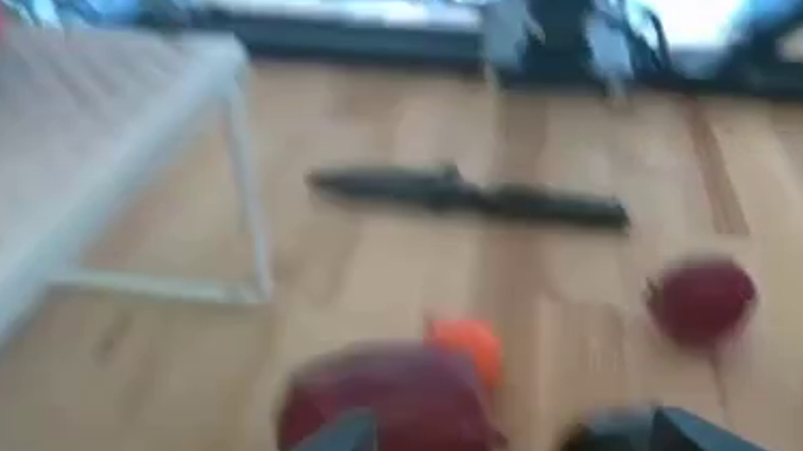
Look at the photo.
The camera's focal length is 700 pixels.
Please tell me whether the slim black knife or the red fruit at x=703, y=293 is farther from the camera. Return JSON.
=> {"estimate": "slim black knife"}
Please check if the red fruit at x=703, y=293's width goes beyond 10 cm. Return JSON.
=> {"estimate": false}
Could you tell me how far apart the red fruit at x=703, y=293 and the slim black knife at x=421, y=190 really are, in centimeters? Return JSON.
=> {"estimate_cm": 19.3}
